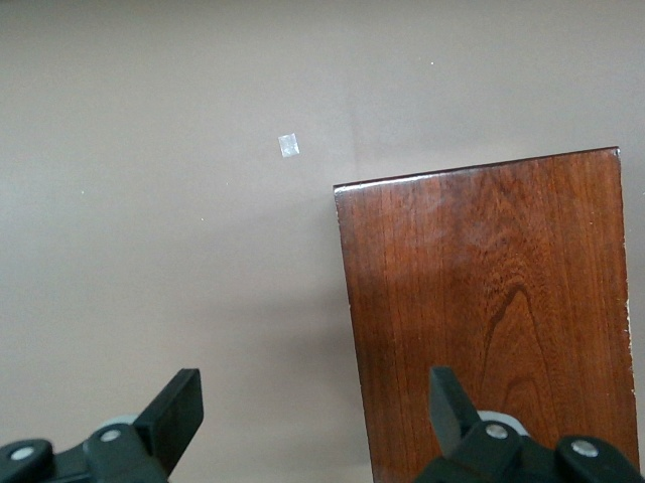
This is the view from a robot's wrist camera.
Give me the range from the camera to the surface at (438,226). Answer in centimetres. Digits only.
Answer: 35.4
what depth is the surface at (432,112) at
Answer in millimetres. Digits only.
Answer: 545
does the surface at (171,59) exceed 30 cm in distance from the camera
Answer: Yes.
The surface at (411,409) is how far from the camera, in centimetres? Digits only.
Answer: 37.4
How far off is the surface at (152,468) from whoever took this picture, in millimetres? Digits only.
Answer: 88
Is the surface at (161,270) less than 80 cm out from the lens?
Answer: Yes.
